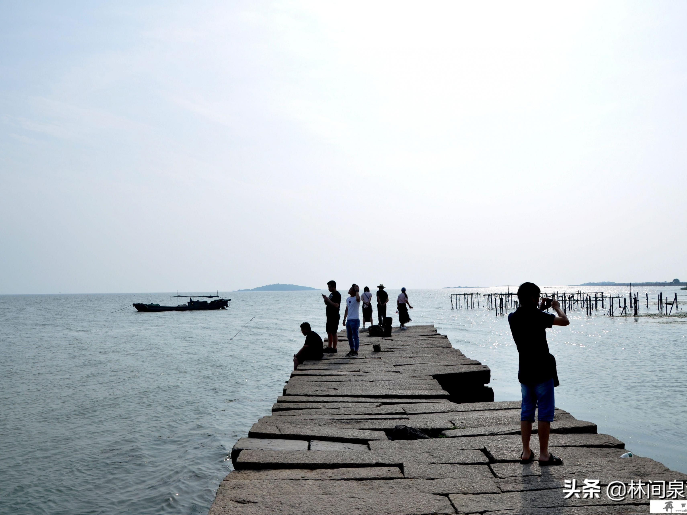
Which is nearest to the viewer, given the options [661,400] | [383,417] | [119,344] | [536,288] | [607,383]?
[536,288]

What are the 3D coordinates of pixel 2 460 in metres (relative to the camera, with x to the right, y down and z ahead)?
(-6.37, 3.80, 8.94)

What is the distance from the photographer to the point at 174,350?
25648 mm

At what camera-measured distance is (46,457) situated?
29.7ft

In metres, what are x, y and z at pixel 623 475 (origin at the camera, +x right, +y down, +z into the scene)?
(2.48, 1.94, 4.36)

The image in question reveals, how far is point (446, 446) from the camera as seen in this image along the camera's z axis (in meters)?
5.31

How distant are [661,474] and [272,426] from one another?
13.4ft

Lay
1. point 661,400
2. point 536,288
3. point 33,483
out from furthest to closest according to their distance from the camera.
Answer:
point 661,400 → point 33,483 → point 536,288

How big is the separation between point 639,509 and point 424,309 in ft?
239

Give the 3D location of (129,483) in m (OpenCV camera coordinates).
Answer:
(-3.44, 3.65, 7.75)

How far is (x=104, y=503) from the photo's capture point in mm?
7101

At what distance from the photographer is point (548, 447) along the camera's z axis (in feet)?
17.0

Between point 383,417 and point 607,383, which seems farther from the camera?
point 607,383

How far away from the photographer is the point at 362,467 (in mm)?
4706

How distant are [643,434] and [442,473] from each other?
7.27 meters

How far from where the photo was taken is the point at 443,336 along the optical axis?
54.2 ft

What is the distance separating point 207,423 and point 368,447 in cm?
689

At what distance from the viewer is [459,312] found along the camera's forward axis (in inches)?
2538

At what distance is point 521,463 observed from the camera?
470cm

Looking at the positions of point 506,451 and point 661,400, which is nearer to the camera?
point 506,451

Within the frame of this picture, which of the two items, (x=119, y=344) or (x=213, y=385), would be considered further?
(x=119, y=344)

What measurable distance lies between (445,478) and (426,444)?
999mm

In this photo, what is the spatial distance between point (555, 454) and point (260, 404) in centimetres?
923
